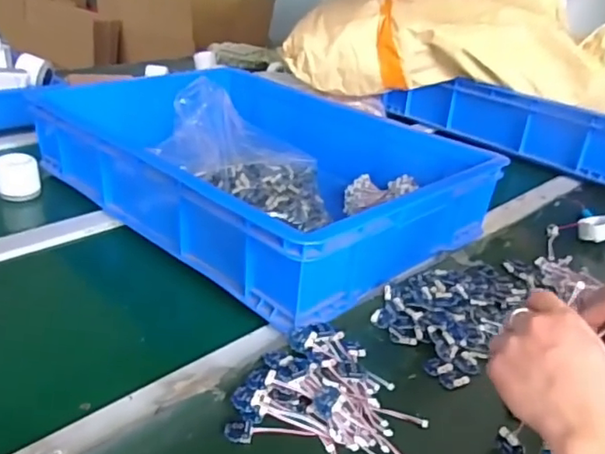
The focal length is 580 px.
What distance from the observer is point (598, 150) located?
3.479 feet

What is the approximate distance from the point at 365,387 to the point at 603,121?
75.8cm

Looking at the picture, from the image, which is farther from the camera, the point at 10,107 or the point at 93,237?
the point at 10,107

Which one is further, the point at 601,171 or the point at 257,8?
the point at 257,8

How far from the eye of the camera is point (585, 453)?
348mm

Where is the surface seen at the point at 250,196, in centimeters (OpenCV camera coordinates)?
(-7.3, -4.0, 79.9)

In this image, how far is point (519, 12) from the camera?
3.726 feet

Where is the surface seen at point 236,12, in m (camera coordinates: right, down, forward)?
(-0.253, -0.797, 2.246)

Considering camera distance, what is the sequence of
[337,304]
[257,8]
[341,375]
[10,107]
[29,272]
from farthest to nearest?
1. [257,8]
2. [10,107]
3. [29,272]
4. [337,304]
5. [341,375]

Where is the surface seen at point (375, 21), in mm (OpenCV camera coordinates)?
(140, -392, 1158)

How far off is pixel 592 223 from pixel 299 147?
0.490 meters

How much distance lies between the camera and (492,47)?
114.3cm

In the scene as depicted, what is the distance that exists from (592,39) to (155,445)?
1.099 metres

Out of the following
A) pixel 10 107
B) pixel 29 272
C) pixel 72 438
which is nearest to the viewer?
pixel 72 438

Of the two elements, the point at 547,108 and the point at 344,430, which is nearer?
the point at 344,430

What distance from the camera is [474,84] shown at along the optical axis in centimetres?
120.1

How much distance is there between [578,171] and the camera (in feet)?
3.589

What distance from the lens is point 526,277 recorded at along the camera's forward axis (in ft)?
2.524

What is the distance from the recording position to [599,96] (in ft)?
3.802

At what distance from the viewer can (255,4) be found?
2.291 meters

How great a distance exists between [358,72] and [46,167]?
2.123 feet

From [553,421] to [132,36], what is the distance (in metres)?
2.364

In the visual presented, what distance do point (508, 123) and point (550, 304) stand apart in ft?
2.671
